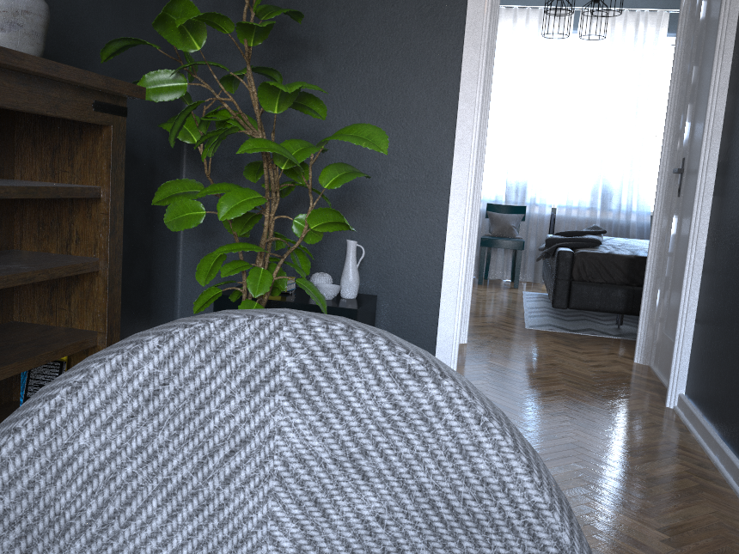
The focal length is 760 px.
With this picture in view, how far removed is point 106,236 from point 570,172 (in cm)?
624

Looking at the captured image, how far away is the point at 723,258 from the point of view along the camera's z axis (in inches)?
122

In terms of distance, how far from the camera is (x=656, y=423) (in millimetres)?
3244

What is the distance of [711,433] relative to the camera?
9.54 feet

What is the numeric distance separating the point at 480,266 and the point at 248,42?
17.1ft

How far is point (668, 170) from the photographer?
4.29 m

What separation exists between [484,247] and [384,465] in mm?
7044

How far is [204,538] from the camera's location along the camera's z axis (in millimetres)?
578

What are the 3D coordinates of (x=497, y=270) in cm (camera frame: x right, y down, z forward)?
(135, -6, 814)

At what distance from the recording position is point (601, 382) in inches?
154

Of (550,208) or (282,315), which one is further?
(550,208)

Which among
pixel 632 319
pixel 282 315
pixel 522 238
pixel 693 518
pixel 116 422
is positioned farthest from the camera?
pixel 522 238

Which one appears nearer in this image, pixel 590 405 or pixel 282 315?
pixel 282 315

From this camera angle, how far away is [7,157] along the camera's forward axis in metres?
2.45

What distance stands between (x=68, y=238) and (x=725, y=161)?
260 cm

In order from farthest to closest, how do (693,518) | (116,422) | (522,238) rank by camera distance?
1. (522,238)
2. (693,518)
3. (116,422)

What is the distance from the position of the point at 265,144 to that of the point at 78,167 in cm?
60

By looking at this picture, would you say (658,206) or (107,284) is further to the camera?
(658,206)

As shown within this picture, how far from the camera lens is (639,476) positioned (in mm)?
2604

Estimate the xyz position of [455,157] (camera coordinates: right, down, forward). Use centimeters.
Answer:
(40, -55, 356)

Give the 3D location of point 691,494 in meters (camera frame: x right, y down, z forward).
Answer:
(1.04, 0.70, 2.48)

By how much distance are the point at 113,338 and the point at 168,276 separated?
4.49ft

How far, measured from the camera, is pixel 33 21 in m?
2.01
